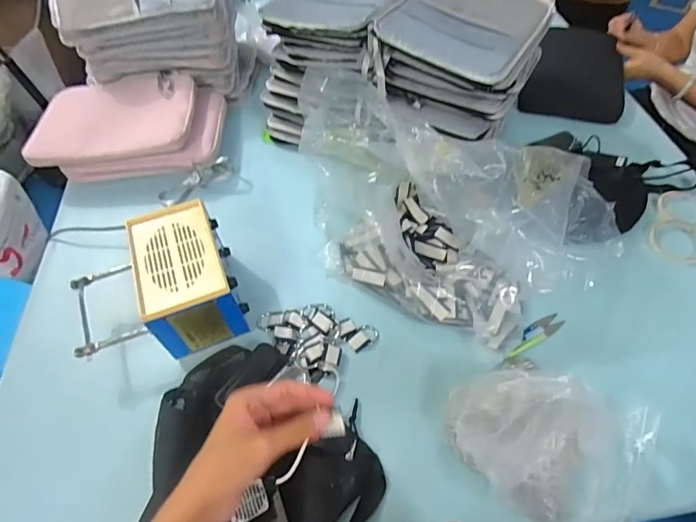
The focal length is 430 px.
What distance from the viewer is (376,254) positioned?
67.4 centimetres

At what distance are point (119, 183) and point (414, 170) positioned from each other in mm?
571

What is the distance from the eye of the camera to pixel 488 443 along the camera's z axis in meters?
0.457

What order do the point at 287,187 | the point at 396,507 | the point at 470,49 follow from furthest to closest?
the point at 287,187 → the point at 470,49 → the point at 396,507

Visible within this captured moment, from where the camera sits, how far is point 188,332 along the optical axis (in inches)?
23.23

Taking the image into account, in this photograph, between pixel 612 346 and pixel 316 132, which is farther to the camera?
pixel 316 132

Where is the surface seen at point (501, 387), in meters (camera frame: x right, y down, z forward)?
(0.176, 0.145, 0.473)

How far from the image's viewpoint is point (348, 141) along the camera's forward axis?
0.678 m

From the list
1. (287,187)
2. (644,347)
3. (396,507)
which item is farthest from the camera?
(287,187)

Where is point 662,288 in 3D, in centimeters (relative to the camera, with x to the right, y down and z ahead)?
(49.5, 4.3, 64.1)

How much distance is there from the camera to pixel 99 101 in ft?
2.837

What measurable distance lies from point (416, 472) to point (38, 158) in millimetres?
835

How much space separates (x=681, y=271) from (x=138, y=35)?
1076mm

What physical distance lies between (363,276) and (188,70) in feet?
1.996

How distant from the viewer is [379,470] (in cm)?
51.7

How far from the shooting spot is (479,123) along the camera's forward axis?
2.392 feet

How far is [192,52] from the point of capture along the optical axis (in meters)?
0.913

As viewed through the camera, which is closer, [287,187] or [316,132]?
[316,132]

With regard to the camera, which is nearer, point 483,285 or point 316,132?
point 483,285

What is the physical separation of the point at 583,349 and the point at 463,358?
17.9cm

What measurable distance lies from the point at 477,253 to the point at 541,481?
0.986 ft

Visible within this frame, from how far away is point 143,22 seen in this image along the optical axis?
0.860 metres

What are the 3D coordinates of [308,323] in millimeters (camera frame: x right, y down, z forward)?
(-57, 96, 650)
